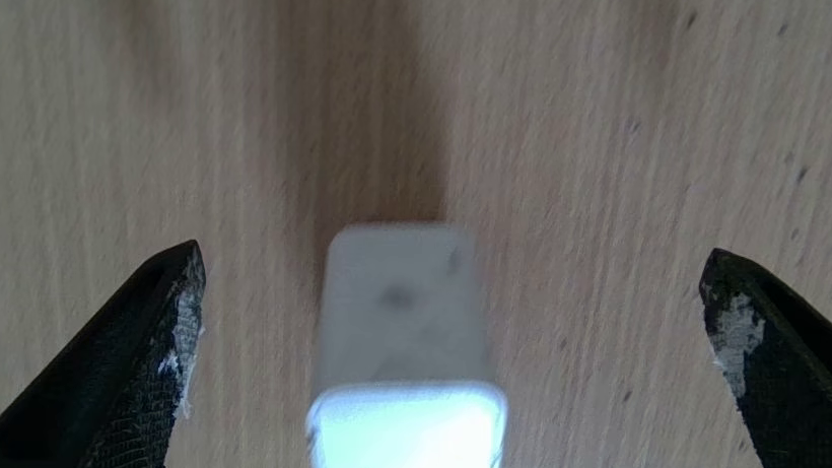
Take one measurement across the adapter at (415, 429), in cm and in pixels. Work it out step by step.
Physical size ~ 3.2 cm
Opposite edges: (307, 429), (505, 429)
Apparent size = 505 - 307 = 198 px
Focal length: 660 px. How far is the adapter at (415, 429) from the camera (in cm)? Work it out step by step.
Depth = focal length * physical size / apparent size = 660 * 3.2 / 198 = 10.7 cm
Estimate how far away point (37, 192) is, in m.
0.17
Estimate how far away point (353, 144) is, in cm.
16.0
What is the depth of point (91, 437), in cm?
7.1
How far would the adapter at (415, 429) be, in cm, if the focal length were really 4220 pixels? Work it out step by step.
Depth = focal length * physical size / apparent size = 4220 * 3.2 / 198 = 68.2 cm
